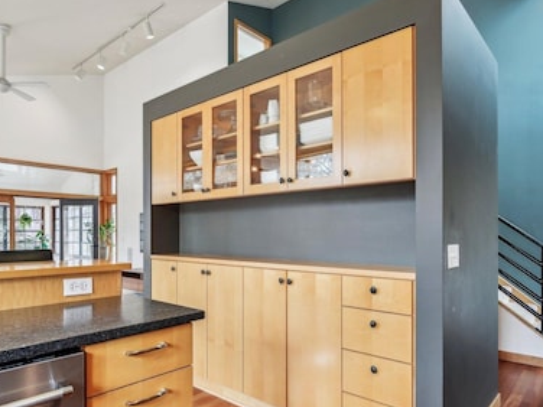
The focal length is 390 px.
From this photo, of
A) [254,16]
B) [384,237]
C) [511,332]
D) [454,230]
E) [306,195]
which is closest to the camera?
[454,230]

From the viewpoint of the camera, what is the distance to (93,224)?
7179 mm

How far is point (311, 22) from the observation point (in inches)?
215

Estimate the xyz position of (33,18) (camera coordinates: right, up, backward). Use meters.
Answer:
(-2.68, 2.08, -4.79)

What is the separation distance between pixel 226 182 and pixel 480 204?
5.54ft

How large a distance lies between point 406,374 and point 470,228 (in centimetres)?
86

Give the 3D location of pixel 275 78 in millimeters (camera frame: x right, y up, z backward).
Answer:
(33, 784, -2569)

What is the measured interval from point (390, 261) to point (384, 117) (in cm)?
85

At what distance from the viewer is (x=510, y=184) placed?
172 inches

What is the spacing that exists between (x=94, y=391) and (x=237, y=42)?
4.75 metres

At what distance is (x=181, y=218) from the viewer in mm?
3724

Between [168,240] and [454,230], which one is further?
[168,240]

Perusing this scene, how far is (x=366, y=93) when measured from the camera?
2102 millimetres

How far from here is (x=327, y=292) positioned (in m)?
2.15

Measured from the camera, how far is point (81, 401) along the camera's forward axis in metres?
1.17

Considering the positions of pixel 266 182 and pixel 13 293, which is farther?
pixel 266 182

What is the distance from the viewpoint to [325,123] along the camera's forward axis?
2328 millimetres

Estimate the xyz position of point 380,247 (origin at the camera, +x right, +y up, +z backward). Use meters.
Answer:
(0.67, -0.27, -2.37)

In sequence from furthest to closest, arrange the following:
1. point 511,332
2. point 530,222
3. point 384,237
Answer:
point 530,222 > point 511,332 > point 384,237

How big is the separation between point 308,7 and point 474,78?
151 inches

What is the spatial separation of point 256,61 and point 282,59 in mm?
252

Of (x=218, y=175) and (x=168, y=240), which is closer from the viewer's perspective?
(x=218, y=175)

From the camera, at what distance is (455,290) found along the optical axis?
6.16 ft
